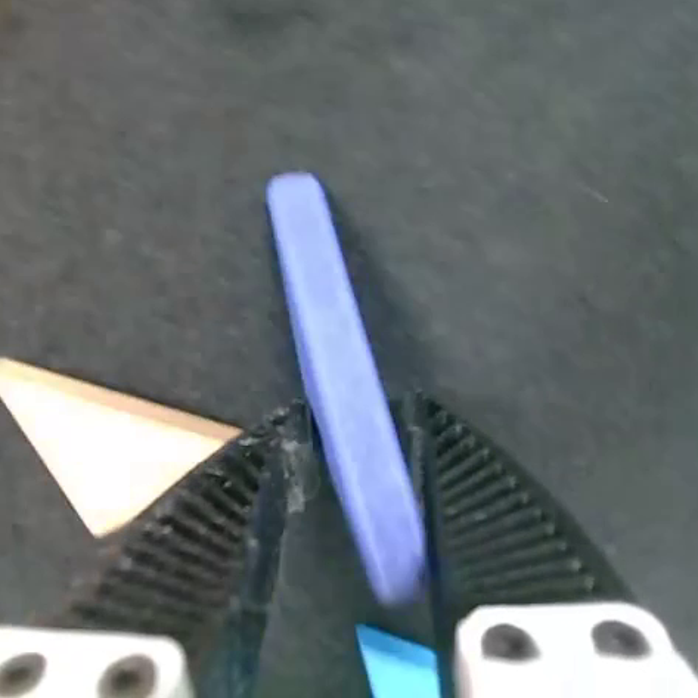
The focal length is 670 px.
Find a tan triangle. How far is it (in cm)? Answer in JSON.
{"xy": [108, 441], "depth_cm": 12.2}
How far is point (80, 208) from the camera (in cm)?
11.3
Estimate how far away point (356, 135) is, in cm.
11.9
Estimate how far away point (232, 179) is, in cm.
11.7
